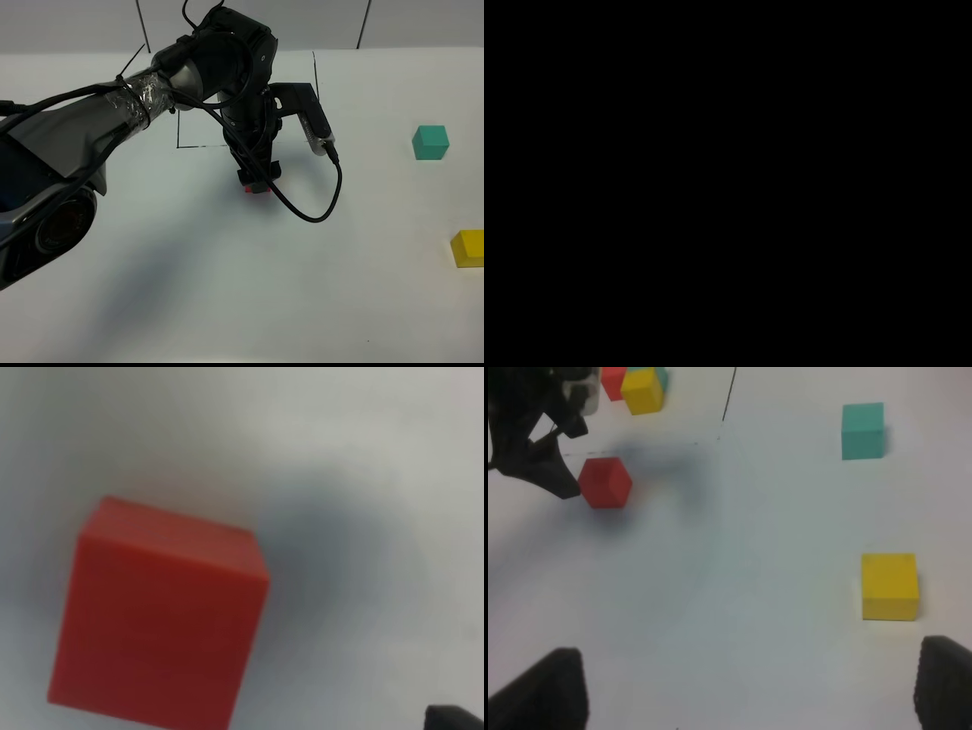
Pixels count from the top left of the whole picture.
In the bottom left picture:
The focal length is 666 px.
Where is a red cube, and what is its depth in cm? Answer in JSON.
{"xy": [160, 617], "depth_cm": 14.4}
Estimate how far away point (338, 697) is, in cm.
18.3
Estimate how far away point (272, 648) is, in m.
0.180
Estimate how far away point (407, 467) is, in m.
0.159
